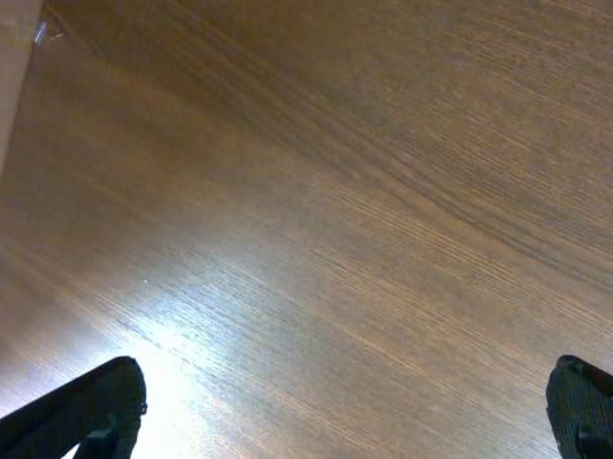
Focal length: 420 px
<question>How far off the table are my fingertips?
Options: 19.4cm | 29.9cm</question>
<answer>19.4cm</answer>
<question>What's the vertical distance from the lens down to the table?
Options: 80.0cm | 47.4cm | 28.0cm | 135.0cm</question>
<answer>28.0cm</answer>
